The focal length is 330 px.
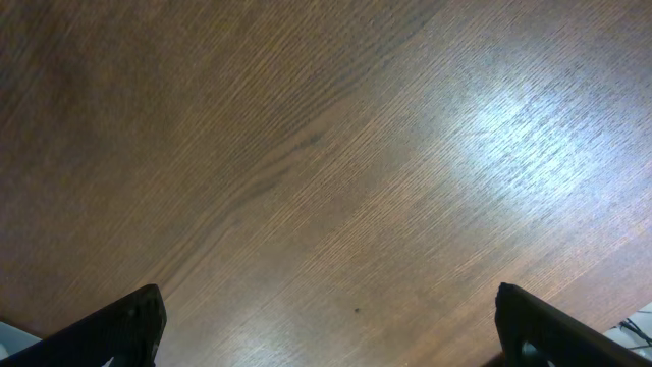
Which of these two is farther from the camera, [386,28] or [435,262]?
[435,262]

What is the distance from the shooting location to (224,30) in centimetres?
22.0

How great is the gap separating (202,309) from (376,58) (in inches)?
10.39

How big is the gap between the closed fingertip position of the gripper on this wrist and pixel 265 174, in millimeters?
176

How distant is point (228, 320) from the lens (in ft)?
1.02

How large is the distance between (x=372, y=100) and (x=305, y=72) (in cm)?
5.3

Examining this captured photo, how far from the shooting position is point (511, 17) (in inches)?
9.08

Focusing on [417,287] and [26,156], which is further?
[417,287]

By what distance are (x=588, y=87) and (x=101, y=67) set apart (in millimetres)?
358

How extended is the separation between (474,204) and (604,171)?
0.12m

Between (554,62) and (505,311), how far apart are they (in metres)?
0.23

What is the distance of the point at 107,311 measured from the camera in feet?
0.25

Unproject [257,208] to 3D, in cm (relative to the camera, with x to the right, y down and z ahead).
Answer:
(-5.4, 2.1, 27.1)

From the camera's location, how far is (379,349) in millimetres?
341

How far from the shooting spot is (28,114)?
0.756 feet

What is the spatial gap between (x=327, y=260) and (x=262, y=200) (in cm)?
8.1

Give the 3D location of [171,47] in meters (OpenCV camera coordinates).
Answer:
(-0.102, -0.091, 0.221)

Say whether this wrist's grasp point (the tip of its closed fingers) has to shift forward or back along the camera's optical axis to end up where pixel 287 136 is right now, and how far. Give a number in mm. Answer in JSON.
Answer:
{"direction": "forward", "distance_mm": 156}

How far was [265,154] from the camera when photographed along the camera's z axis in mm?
254

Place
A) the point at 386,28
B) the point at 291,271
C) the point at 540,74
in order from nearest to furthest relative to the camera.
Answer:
1. the point at 386,28
2. the point at 540,74
3. the point at 291,271

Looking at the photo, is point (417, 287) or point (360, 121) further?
point (417, 287)

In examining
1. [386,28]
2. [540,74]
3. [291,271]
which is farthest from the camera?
[291,271]

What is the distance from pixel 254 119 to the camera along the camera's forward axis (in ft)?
0.80

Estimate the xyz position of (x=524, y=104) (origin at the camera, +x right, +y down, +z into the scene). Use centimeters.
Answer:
(15.6, -6.0, 25.5)

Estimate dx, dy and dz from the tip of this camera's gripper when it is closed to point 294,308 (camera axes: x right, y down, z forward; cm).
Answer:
(-2.6, 8.4, 21.7)

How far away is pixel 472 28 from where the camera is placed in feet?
0.76

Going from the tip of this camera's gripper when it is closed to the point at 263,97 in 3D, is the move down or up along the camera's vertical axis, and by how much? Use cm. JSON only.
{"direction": "up", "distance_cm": 9.6}
